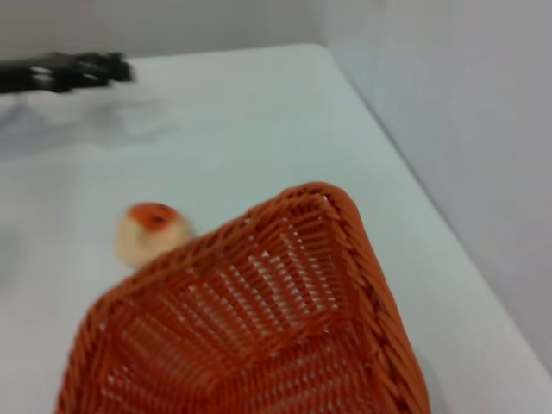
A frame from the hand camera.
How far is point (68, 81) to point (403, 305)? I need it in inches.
16.4 inches
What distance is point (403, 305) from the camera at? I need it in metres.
0.456 metres
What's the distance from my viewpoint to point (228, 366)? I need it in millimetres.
401 millimetres
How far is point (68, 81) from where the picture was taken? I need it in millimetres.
566 millimetres
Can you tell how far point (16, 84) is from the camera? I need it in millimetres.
549 millimetres
